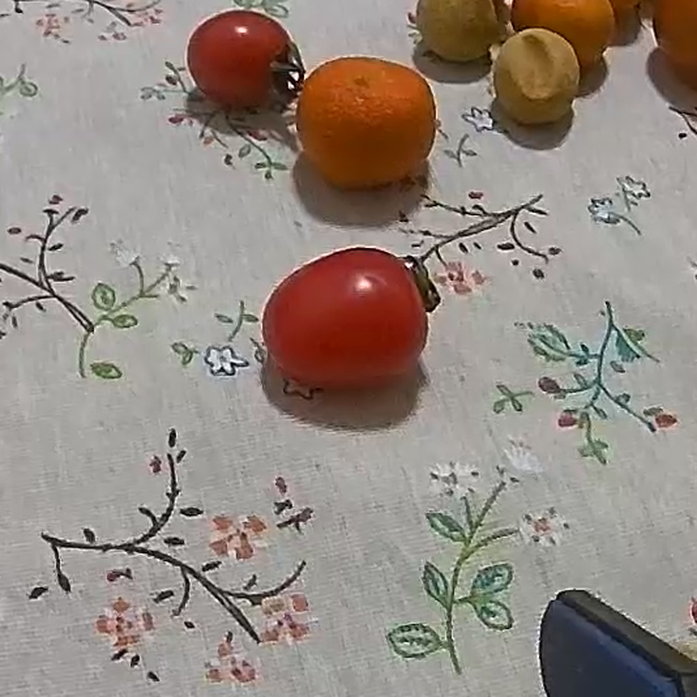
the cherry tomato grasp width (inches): 1.2
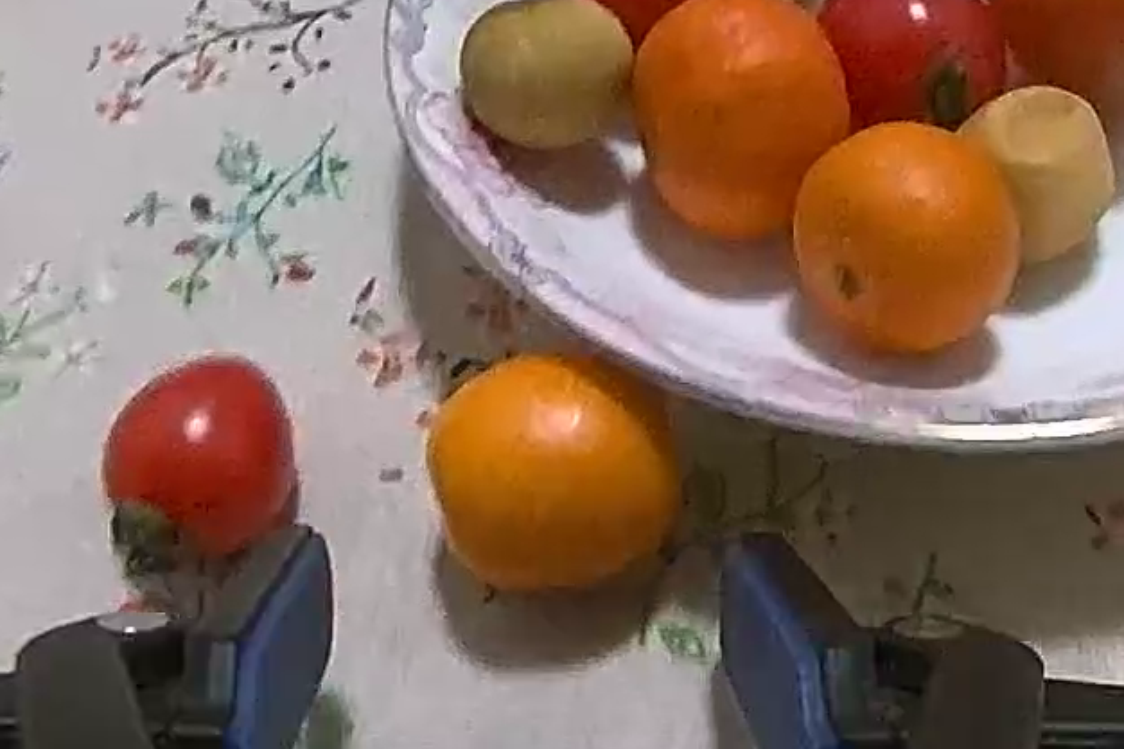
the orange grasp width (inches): 1.2
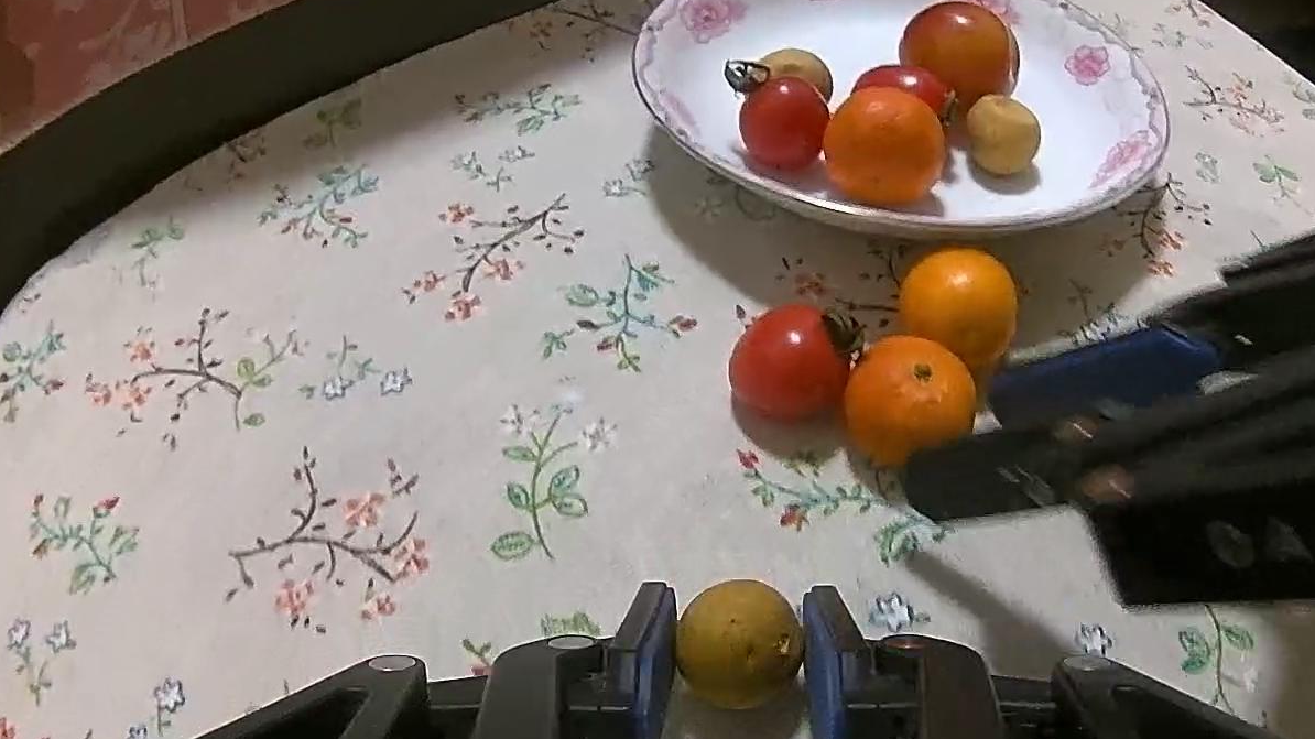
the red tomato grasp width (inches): 1.1
